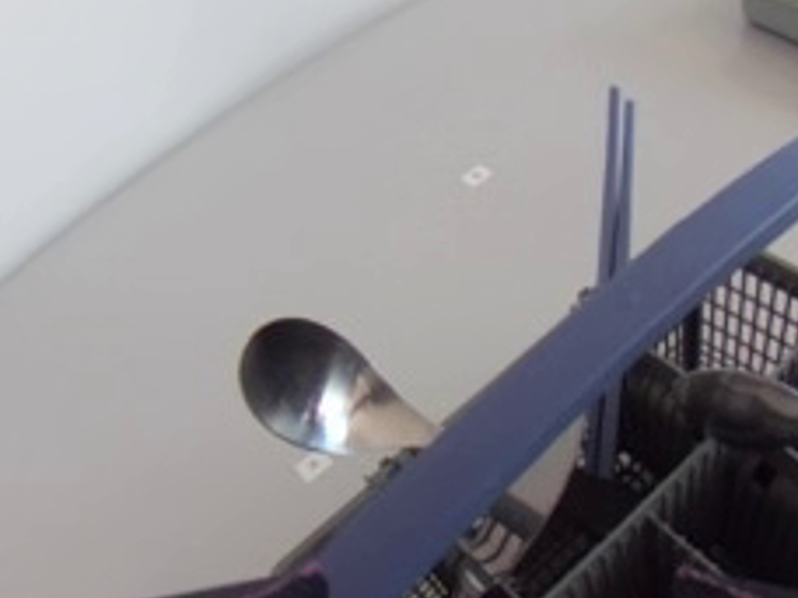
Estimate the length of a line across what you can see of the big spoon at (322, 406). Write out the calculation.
Real size: about 3.7 cm
Opposite edges: (289, 442), (366, 361)
Size in the image = sqrt((366 - 289)^2 + (442 - 361)^2) = 112 px
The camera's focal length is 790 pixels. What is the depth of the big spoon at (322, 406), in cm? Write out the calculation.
Distance from the camera = focal length * real size / size in the image = 790 * 3.7 / 112 = 26.1 cm
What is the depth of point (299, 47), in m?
0.680
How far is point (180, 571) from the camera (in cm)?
40.4
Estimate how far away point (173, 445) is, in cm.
45.5
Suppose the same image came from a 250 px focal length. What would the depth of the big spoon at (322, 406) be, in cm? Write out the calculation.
Distance from the camera = focal length * real size / size in the image = 250 * 3.7 / 112 = 8.3 cm
